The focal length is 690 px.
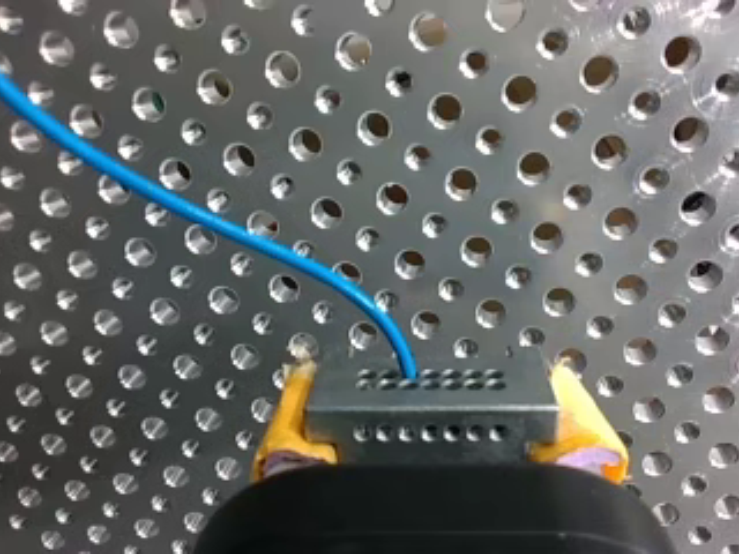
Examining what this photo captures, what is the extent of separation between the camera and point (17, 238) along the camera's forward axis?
0.735ft

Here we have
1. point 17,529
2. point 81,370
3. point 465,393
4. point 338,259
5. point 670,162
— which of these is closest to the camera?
point 465,393

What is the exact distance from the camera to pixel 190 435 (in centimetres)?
24.0

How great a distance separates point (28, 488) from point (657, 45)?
256mm

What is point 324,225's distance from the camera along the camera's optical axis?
205 millimetres

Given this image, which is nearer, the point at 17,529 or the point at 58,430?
the point at 58,430

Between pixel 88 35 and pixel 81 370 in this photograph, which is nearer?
pixel 88 35

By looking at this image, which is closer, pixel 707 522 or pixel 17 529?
pixel 707 522

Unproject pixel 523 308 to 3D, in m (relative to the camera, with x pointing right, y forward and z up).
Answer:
(0.045, 0.202, -0.009)

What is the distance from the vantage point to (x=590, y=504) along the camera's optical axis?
0.077 m

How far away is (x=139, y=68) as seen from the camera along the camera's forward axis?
0.648ft

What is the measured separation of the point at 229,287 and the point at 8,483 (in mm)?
123

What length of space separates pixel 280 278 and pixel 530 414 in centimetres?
12.0

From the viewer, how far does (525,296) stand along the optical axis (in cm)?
20.1

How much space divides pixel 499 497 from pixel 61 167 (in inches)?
7.10

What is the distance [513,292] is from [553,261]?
1.4cm

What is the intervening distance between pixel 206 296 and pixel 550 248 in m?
0.106

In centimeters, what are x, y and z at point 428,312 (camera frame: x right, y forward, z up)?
(1.8, 21.2, -1.1)

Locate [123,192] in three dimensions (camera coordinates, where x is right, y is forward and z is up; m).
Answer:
(-0.074, 0.217, 0.025)

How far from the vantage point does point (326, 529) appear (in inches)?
2.94

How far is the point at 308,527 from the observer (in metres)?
0.075

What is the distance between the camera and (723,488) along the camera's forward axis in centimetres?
21.1

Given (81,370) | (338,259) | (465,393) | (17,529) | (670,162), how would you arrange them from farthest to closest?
1. (17,529)
2. (81,370)
3. (338,259)
4. (670,162)
5. (465,393)
